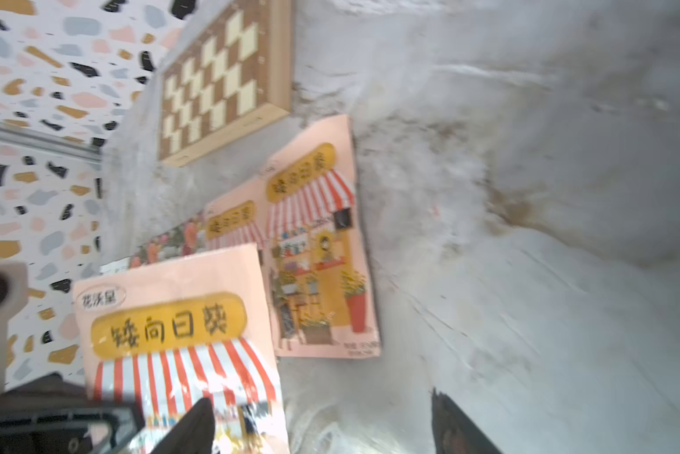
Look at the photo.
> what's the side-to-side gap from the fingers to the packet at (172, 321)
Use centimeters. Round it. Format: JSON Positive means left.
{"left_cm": 8}
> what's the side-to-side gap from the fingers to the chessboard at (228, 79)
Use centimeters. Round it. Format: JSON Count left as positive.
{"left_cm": 10}
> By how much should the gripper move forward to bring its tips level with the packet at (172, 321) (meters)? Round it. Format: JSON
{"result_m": 0.05}
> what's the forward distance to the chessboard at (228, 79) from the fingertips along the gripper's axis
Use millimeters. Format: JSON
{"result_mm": 270}
